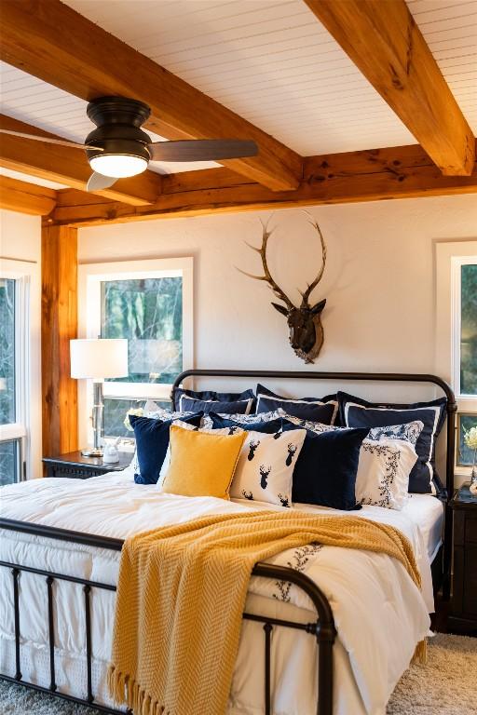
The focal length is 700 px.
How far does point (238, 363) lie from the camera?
4.79 meters

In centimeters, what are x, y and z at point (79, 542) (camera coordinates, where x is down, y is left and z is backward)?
(67, 58, -255)

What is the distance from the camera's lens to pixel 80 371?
4828 millimetres

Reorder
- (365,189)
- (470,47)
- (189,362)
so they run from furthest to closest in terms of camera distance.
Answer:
(189,362), (365,189), (470,47)

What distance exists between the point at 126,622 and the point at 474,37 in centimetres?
242

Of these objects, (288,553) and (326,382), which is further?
(326,382)

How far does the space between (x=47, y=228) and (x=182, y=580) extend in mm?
3584

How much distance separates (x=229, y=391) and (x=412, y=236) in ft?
5.18

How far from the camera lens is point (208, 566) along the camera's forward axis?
2.34 metres

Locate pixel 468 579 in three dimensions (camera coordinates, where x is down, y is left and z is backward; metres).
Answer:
(1.12, -1.16, -3.54)

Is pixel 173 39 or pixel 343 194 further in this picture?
pixel 343 194

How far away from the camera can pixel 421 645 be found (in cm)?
296

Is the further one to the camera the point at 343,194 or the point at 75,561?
the point at 343,194

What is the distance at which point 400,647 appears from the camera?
247cm

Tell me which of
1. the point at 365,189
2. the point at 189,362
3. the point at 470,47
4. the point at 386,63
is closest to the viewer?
the point at 386,63

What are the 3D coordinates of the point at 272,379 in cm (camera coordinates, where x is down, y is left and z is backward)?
(14, -22, -463)

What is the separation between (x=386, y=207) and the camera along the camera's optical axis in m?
4.30

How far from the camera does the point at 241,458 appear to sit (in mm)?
3539

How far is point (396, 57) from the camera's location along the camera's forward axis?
221cm

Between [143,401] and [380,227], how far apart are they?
214 cm

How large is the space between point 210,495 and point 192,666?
113cm

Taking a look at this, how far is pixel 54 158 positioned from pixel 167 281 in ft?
4.72

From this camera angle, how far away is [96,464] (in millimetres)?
4680
